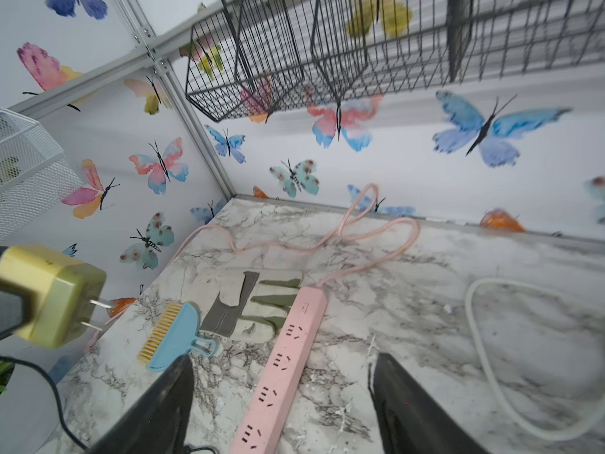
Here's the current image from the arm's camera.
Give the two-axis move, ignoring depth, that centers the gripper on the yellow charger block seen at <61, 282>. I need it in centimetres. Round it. Left by 11 centimeters, then up by 0 centimeters
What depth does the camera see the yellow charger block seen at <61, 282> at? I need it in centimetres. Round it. 13 centimeters
